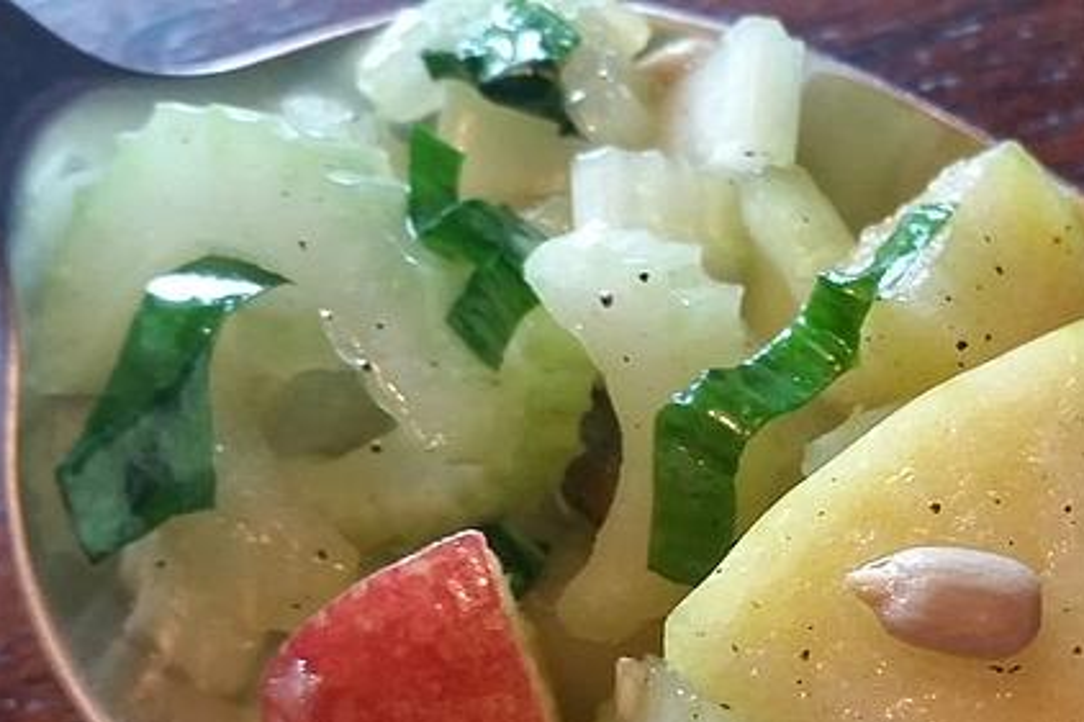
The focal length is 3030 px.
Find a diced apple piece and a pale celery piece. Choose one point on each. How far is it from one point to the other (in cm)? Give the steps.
Diced apple piece: at (974, 720), depth ≈ 14.0 cm
Pale celery piece: at (281, 232), depth ≈ 16.0 cm
Difference in the image plane ≈ 4.3 cm
Depth difference = 16.0 - 14.0 = 2.0 cm
Distance = √(difference in the image plane² + depth difference²) = √(4.3² + 2.0²) = 4.7 cm
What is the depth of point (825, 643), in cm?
14.0
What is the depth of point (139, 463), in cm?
15.7
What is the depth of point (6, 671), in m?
0.171
